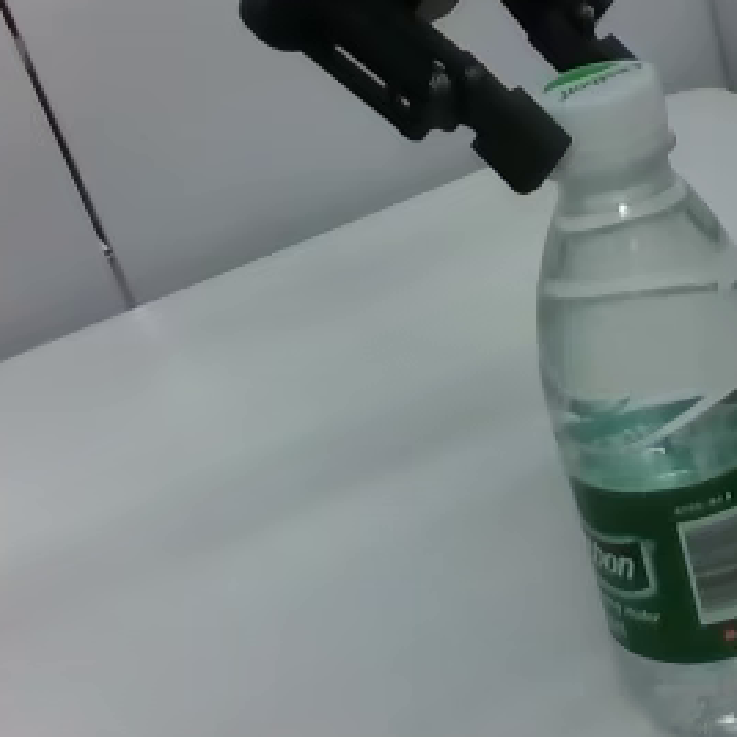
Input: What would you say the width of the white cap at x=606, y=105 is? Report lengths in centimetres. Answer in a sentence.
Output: The span of the white cap at x=606, y=105 from edge to edge is 2.4 centimetres.
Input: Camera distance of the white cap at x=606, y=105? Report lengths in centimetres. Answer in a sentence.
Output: From the viewpoint of this photo, the white cap at x=606, y=105 is 38.2 centimetres away.
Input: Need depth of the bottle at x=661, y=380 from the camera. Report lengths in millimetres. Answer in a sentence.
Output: Measured from the camera, the bottle at x=661, y=380 is 400 millimetres away.
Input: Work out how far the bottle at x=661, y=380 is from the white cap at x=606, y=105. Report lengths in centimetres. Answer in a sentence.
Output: From the bottle at x=661, y=380 to the white cap at x=606, y=105 it is 6.7 centimetres.
